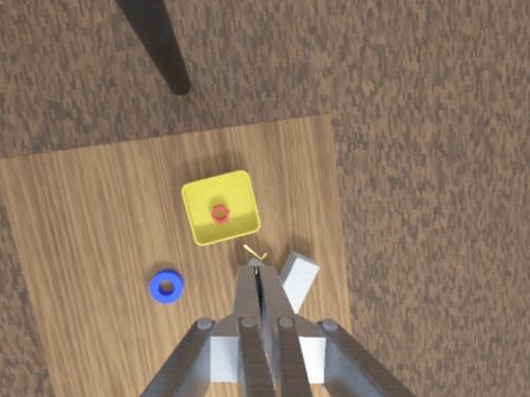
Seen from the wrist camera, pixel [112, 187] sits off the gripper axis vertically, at 2.1 cm up.
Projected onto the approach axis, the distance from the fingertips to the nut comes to 33.8 cm.
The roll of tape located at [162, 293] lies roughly 41.0 cm from the fingertips.
